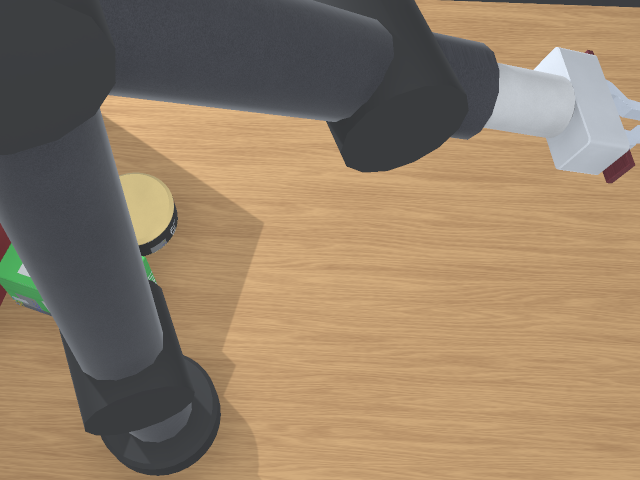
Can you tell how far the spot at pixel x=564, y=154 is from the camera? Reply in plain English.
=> The range from the camera to the spot at pixel x=564, y=154 is 0.593 meters.
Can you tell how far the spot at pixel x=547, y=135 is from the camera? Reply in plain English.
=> The range from the camera to the spot at pixel x=547, y=135 is 0.596 meters.
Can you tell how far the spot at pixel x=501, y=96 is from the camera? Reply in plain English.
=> The range from the camera to the spot at pixel x=501, y=96 is 0.558 meters.
